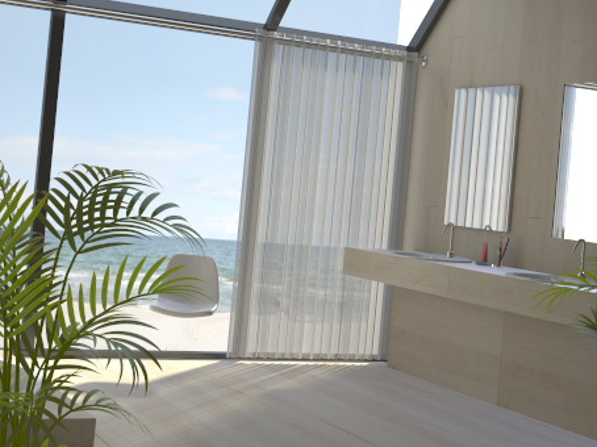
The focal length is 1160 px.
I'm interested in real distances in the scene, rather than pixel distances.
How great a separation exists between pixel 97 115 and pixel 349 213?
10235mm

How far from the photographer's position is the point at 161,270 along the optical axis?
1755cm

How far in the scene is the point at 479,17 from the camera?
729 cm

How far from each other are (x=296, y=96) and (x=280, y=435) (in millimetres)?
2696

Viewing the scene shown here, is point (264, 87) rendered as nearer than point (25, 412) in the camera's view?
No

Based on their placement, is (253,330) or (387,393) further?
(253,330)

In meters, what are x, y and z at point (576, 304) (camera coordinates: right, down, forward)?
(1.31, 0.38, 5.55)

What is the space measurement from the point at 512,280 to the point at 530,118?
122cm

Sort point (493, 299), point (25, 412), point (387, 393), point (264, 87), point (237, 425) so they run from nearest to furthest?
point (25, 412)
point (237, 425)
point (493, 299)
point (387, 393)
point (264, 87)

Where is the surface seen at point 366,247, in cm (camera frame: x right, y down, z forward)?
(45, 16, 771)

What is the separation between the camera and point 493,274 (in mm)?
6137

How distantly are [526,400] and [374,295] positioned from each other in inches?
62.8

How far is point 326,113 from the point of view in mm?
7546

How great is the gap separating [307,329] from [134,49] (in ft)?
34.6

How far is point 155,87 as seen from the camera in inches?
685

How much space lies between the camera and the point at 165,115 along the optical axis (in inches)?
687

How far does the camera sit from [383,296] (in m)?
7.81

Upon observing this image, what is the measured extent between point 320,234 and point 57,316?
4.47m

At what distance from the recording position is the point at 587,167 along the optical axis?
6329mm

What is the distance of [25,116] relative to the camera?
55.4ft

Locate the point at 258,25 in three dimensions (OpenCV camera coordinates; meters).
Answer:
(-0.26, -1.27, 7.41)

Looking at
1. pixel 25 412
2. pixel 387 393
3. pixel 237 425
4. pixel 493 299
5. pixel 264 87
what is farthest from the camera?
pixel 264 87

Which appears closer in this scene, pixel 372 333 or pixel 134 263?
pixel 372 333
